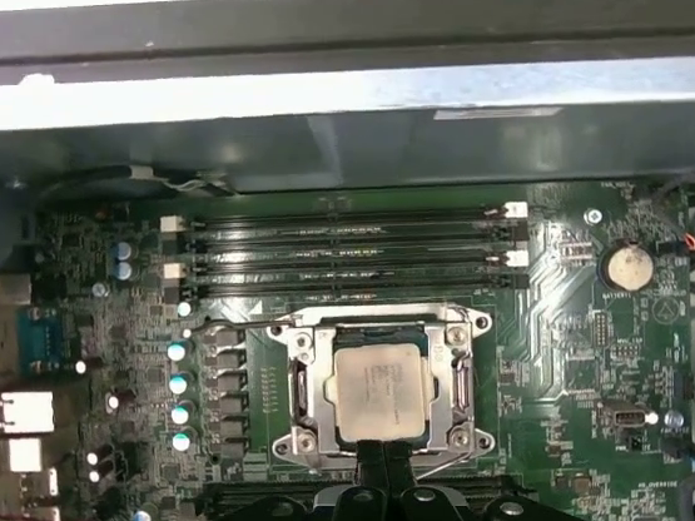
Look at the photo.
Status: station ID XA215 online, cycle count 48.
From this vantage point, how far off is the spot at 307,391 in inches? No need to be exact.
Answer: 9 inches
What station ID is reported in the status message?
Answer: XA215
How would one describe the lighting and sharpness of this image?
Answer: The scene is brightly lit with some overexposed highlights, and fine details are somewhat soft.
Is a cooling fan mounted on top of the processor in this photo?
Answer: No, there is no fan mounted on top of the processor.
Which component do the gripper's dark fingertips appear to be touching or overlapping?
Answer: The lower edge of the CPU
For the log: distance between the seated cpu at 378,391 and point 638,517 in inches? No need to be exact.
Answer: 5 inches
